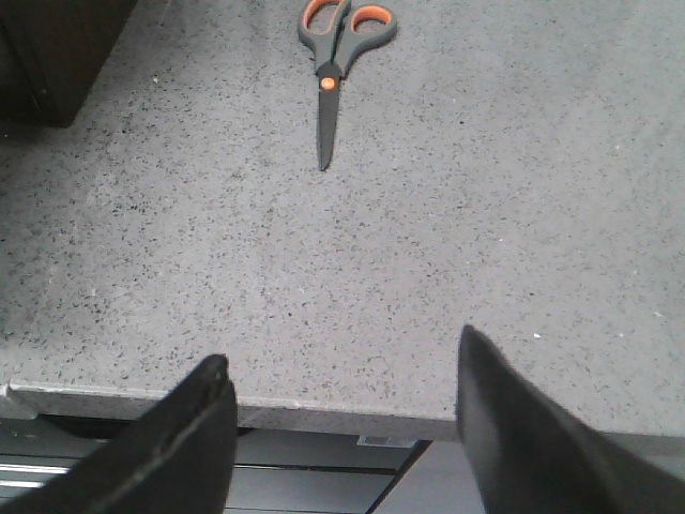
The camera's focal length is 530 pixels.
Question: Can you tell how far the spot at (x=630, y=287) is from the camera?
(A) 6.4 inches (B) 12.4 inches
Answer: (B) 12.4 inches

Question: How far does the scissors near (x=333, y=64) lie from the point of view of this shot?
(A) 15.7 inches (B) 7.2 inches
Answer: (A) 15.7 inches

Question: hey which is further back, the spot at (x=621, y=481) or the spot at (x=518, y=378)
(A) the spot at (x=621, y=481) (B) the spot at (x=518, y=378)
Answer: (B) the spot at (x=518, y=378)

